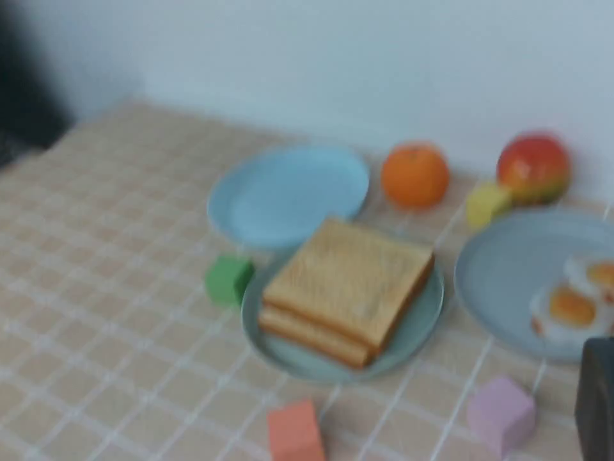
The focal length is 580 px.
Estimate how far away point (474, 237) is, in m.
0.573
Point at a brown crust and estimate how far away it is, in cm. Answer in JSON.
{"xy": [354, 335], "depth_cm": 47.5}
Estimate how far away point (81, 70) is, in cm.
101.0
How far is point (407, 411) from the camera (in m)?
0.454
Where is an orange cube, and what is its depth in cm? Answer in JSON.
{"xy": [294, 437], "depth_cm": 40.9}
